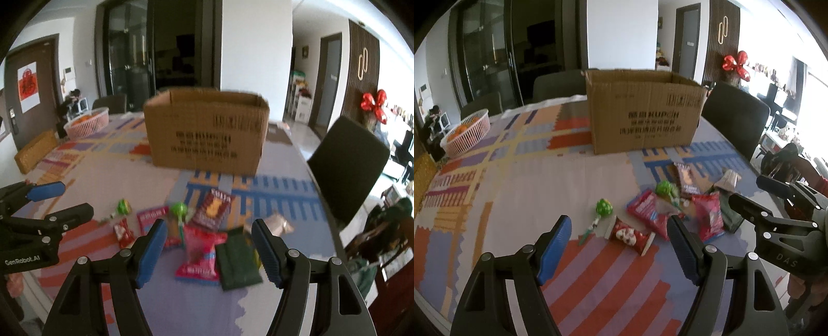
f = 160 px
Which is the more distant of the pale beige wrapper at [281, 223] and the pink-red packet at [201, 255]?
It's the pale beige wrapper.

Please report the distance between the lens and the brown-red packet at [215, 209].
I'd estimate 25 centimetres.

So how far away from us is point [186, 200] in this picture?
I'd estimate 28 centimetres.

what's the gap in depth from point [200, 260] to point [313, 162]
Point [313, 162] is 53 centimetres farther back.

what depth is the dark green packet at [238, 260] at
The depth is 18 centimetres.

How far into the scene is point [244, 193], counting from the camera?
Estimated at 29 centimetres.

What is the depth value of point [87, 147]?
Approximately 45 centimetres.

